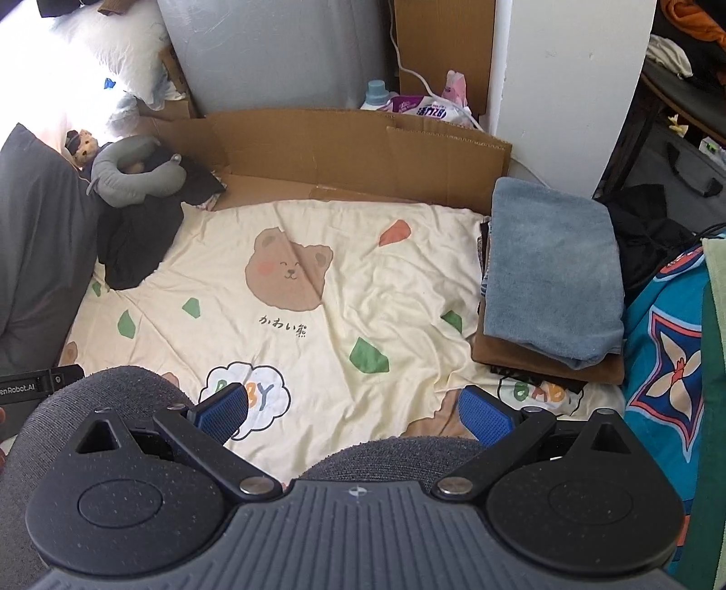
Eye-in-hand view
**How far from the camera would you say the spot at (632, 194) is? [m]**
0.593 meters

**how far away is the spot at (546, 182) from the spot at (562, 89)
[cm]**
21.8 centimeters

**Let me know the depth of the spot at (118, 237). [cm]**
71.1 centimeters

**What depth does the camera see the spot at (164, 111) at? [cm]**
70.6 centimeters

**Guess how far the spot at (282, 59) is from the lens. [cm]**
57.8 centimeters

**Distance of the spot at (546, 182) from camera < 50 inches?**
yes

